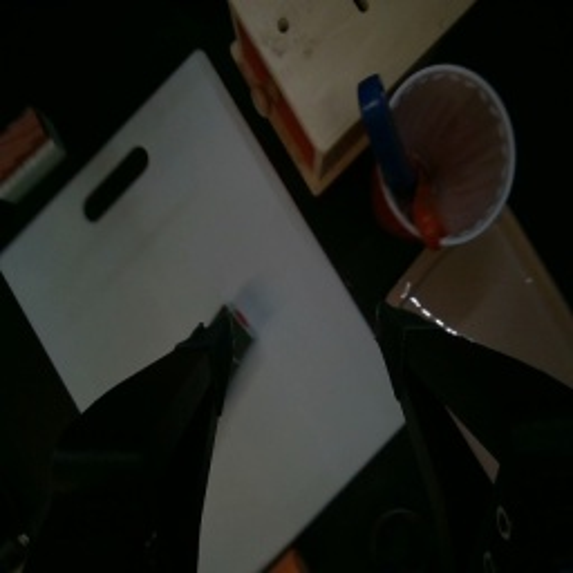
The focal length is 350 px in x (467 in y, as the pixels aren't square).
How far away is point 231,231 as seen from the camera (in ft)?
1.159

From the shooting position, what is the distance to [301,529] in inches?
13.28

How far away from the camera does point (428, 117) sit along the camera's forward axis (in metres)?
0.295

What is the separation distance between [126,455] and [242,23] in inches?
10.15

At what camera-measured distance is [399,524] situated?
0.332m

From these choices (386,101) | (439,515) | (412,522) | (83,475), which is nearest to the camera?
(83,475)

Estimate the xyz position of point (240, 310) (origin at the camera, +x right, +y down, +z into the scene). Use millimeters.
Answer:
(-48, 17, 349)

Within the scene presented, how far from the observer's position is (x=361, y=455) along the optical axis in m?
0.338

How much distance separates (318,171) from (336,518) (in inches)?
9.63

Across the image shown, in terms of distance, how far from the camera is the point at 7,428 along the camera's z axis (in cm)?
35.2

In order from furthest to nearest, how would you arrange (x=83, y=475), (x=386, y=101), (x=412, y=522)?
(x=412, y=522)
(x=386, y=101)
(x=83, y=475)

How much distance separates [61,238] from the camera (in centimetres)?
36.0

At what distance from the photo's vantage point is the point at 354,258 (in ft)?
1.142

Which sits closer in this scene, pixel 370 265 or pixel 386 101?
pixel 386 101

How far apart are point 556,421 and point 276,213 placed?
0.299 m

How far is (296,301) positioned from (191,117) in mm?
179

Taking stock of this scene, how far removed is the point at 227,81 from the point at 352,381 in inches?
10.29

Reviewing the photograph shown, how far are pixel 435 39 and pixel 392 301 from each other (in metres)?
0.171

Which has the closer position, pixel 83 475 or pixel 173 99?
pixel 83 475

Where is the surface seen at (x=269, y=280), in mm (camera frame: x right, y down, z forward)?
(-19, -5, 350)

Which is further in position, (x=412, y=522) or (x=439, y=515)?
(x=412, y=522)

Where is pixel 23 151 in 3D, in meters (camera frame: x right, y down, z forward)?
(-0.256, -0.098, 0.334)

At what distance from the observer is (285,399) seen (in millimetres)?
344
